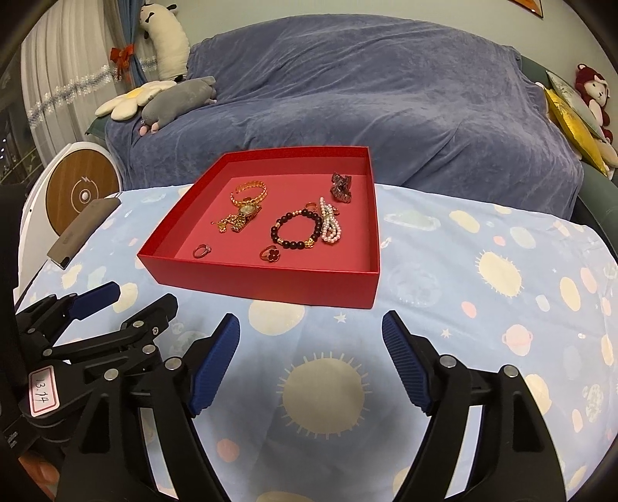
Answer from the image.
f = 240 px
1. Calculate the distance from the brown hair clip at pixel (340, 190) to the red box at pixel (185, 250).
approx 0.214 meters
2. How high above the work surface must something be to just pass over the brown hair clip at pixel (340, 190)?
It reaches 0.016 meters.
